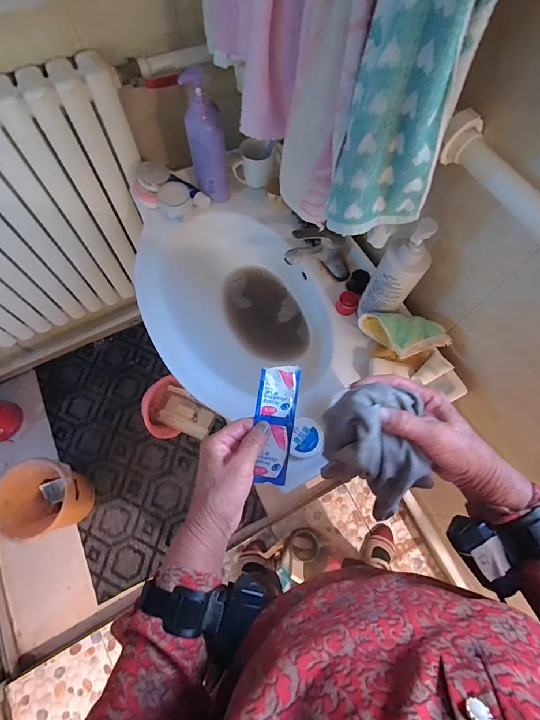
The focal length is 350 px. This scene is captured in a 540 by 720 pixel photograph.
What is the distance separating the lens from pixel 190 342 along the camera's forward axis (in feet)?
2.487

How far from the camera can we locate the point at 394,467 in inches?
13.83

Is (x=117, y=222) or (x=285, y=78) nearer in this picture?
(x=285, y=78)

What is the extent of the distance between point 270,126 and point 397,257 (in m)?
0.312

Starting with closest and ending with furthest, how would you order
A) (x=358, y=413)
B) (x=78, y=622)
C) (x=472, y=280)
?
(x=358, y=413)
(x=472, y=280)
(x=78, y=622)

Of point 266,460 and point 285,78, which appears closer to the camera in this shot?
point 266,460

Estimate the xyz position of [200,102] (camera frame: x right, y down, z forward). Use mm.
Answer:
(-138, -512, 699)

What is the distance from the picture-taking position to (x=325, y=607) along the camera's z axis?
12.74 inches

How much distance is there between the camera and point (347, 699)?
20.7cm

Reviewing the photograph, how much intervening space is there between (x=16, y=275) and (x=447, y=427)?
116.7 centimetres

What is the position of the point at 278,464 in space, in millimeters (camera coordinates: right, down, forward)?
(10, 120, 403)

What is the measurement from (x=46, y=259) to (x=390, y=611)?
3.757ft

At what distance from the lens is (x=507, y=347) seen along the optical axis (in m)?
0.593

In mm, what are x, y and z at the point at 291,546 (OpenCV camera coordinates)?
(68, 603, 1141)

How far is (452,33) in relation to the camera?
0.306m

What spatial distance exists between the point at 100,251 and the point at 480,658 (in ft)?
3.835

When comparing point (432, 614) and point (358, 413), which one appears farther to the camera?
point (358, 413)

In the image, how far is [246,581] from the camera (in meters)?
0.341

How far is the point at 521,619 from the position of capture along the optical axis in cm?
25.9

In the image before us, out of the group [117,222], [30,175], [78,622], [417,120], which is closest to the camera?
[417,120]

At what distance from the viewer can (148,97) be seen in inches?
35.01

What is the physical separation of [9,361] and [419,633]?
1694 mm

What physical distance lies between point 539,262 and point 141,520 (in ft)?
4.605
